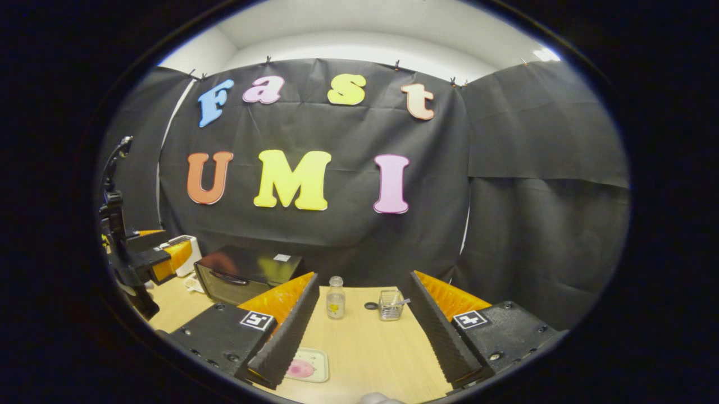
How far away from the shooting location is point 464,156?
2.726 feet

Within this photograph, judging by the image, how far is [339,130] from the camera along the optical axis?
0.778m

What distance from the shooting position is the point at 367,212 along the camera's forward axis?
771 millimetres

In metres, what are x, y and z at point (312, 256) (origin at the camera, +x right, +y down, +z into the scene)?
(-0.212, 0.253, 0.746)

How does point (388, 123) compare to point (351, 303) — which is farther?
point (388, 123)

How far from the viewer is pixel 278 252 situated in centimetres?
72.3

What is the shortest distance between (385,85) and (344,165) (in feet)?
2.084

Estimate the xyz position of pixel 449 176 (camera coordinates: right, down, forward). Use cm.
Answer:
(44.8, -17.0, 81.4)

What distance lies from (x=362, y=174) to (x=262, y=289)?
0.634 meters

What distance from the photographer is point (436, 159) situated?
2.676 feet

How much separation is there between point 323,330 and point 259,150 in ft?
2.774

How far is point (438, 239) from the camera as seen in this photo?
80.4 centimetres

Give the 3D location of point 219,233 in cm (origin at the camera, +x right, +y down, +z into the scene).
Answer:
(-61.5, 13.3, 59.4)

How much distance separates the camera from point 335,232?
0.754 metres

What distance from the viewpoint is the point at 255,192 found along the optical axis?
68.8 cm

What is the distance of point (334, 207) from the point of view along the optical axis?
762mm

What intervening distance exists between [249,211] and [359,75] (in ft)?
3.380

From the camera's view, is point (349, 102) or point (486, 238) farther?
point (349, 102)

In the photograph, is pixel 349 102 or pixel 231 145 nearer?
pixel 231 145

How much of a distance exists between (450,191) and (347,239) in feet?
1.846

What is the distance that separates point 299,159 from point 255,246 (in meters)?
0.487
